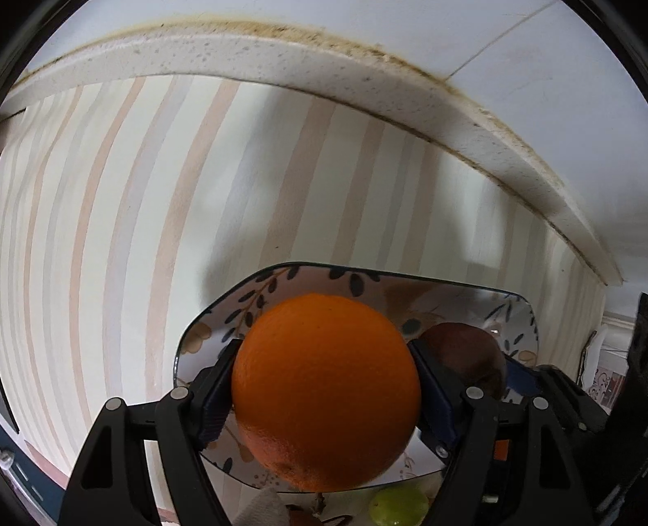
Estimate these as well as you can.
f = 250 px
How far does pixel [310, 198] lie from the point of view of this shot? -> Approximately 13.9 cm
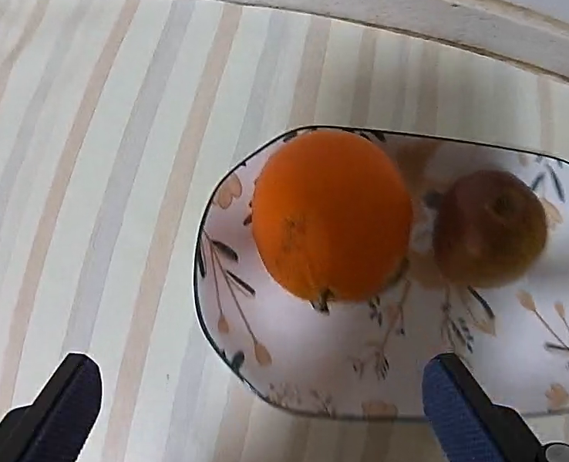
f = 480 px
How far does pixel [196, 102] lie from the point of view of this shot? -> Approximately 29.4 cm
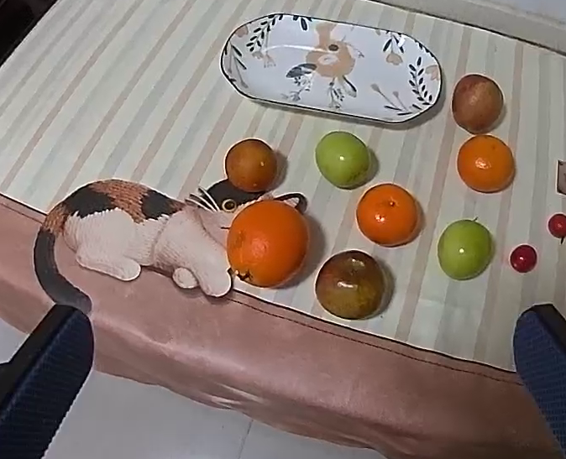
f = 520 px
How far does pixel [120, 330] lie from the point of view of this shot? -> Approximately 49.2 cm
